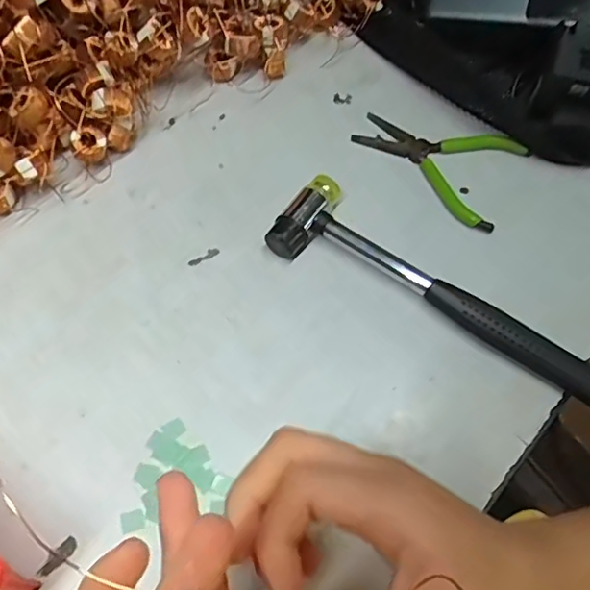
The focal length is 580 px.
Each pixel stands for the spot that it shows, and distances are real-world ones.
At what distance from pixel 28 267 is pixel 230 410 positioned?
0.163 m

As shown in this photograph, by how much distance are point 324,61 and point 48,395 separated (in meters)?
0.318

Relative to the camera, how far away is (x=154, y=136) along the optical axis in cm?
42.1

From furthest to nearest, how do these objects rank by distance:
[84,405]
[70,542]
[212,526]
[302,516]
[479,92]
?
[479,92] > [84,405] > [70,542] > [302,516] > [212,526]

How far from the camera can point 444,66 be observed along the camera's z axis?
1.407 feet

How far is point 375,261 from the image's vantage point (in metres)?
0.361

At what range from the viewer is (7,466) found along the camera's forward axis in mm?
314

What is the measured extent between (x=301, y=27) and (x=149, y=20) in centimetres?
12.1

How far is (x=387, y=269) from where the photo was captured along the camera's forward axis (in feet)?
1.180

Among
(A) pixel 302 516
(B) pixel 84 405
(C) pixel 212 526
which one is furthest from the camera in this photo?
(B) pixel 84 405

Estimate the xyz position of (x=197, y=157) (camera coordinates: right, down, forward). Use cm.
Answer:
(-7.0, -10.0, 41.6)

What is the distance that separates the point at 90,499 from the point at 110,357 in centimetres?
8.1

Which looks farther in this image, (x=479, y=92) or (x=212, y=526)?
(x=479, y=92)

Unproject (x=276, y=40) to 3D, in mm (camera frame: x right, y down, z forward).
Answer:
(-14, -188, 427)

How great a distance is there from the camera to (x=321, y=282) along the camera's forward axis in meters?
0.364

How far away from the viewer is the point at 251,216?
0.391 m

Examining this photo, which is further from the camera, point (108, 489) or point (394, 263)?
point (394, 263)

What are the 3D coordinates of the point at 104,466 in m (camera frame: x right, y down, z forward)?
(-0.104, 0.093, 0.314)

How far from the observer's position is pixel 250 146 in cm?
42.3

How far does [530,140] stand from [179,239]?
0.838 ft

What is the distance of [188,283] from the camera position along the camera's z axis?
14.43 inches

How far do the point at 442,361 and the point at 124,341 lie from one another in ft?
0.631

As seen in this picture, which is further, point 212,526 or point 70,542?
point 70,542
